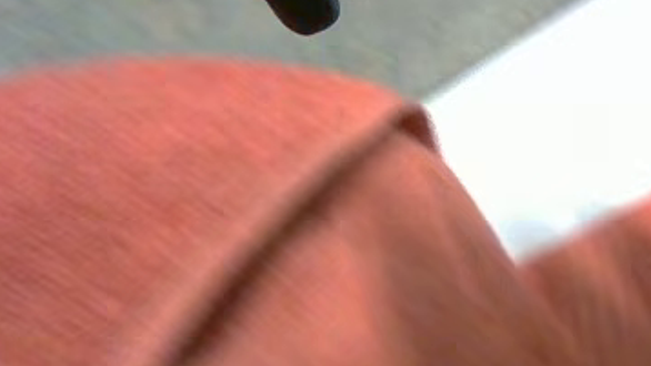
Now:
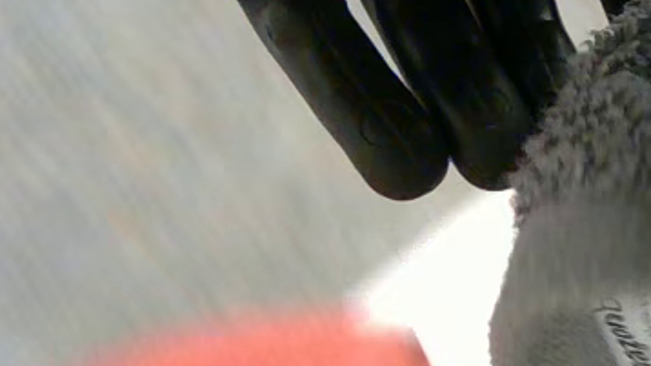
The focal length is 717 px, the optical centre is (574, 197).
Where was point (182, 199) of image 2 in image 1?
out of view
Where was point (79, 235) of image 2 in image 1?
[105, 6]
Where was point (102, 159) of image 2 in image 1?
out of view
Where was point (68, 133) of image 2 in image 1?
out of view
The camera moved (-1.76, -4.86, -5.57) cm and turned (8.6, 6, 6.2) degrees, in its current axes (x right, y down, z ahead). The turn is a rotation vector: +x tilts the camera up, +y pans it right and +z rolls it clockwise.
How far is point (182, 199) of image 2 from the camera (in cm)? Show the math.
In image 1: out of view, so can't triangulate
Estimated depth ≈ 53.1 cm
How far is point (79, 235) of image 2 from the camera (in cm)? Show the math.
In image 1: (105, 6)
Lens distortion: too large to triangulate
Estimated depth ≈ 50.5 cm
